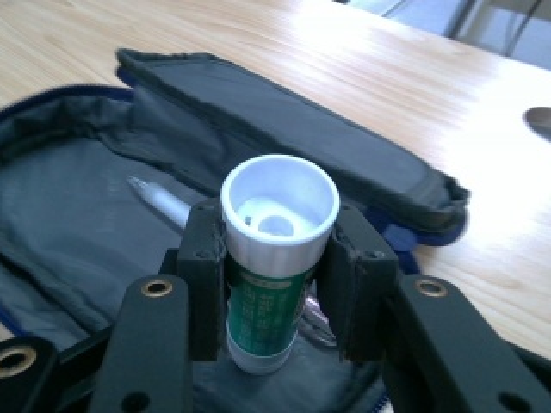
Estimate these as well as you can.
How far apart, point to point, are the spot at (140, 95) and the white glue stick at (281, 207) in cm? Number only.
16
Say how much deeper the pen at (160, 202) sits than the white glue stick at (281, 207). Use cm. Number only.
10
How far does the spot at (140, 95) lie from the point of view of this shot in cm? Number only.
21
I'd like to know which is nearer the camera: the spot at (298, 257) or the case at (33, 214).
spot at (298, 257)
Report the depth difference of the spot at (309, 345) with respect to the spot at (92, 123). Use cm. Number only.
-6
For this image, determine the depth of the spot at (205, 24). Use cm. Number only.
35
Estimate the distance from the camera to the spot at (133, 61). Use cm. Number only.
22
